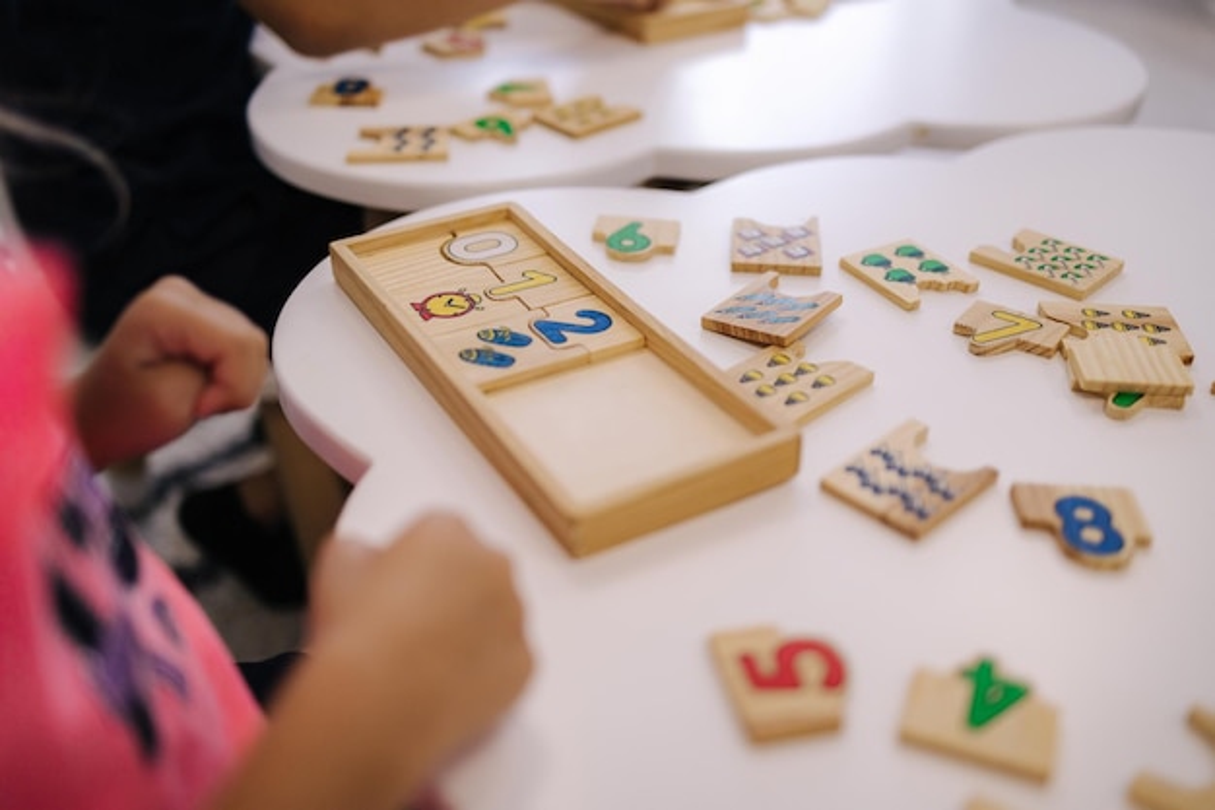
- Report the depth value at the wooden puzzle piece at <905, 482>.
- ~64.4 cm.
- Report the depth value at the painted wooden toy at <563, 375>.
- ~69.7 cm.
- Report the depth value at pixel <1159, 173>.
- ~91.3 cm.
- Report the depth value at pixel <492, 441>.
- ~64.8 cm.
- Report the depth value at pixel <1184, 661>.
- ~57.9 cm.
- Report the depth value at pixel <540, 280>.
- ~76.4 cm.
